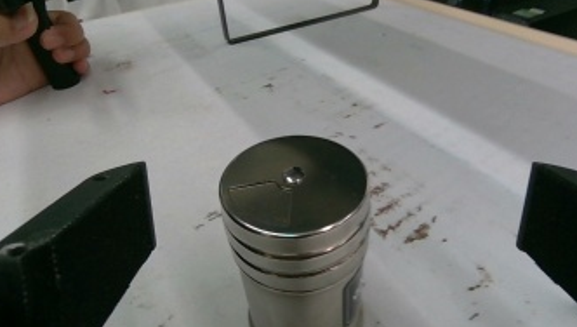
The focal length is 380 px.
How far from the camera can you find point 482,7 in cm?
219.5

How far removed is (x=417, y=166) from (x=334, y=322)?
13.1 centimetres

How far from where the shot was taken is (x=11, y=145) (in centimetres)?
27.1

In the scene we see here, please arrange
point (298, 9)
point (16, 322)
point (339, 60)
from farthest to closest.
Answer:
point (298, 9) → point (339, 60) → point (16, 322)

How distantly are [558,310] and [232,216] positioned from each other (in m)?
0.141

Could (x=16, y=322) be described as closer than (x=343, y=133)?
Yes

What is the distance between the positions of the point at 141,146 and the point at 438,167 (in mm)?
191

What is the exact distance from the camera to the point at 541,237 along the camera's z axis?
86 millimetres

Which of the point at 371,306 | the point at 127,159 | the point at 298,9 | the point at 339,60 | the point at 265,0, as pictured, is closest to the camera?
the point at 371,306

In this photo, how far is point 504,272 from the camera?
0.163 m

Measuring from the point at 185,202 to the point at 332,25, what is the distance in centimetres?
29.4

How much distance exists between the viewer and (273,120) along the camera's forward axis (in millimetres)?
271

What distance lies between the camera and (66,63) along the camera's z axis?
327mm

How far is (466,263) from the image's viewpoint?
16.8 cm

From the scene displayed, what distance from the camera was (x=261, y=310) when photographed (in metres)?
0.116

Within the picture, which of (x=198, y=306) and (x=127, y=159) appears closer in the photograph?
(x=198, y=306)

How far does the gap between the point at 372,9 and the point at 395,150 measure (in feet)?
0.944

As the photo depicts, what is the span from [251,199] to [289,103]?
0.654ft

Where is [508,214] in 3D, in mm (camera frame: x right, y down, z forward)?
(112, 26, 188)

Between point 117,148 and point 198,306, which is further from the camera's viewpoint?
point 117,148

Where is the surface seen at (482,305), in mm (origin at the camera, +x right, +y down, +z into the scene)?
(79, 58, 153)

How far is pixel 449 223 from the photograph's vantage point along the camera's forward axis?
186mm

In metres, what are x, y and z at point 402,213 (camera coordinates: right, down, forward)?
(0.059, 0.025, 0.194)
